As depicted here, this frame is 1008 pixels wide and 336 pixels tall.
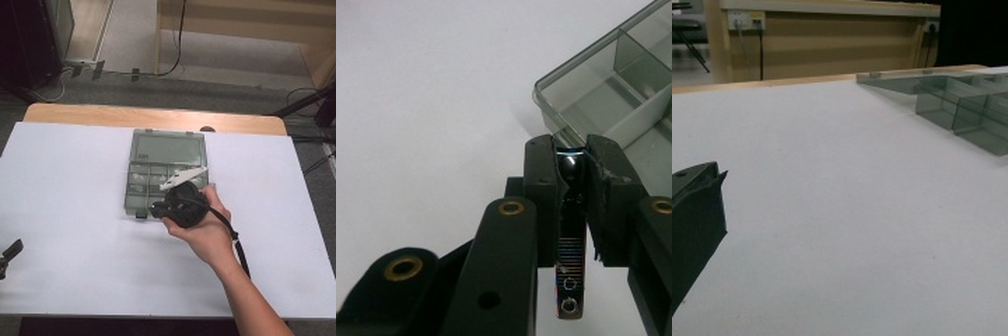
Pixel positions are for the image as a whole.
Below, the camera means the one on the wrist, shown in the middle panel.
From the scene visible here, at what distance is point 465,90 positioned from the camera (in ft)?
0.757

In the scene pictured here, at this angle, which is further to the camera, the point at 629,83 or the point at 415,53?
the point at 415,53

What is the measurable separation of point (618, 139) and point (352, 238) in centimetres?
17.6

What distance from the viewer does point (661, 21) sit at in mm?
191

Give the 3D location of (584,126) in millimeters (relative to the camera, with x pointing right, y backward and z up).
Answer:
(53, -196, 27)

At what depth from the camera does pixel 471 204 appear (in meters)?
0.196

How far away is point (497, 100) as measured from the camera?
221mm

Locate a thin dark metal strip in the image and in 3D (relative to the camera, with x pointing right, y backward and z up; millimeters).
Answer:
[570, 258], at (20, -87, -26)

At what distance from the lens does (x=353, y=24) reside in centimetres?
28.6

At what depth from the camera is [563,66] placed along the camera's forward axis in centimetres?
16.8

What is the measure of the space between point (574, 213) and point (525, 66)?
0.168 meters

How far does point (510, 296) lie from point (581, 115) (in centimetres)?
16.8

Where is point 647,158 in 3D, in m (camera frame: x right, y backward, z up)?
(0.089, -0.179, 0.006)

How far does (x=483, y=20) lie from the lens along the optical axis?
0.833 feet

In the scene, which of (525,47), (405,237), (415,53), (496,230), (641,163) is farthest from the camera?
(415,53)

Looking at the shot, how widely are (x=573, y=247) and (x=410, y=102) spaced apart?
0.623ft

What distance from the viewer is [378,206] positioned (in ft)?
0.695

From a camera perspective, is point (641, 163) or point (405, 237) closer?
point (641, 163)
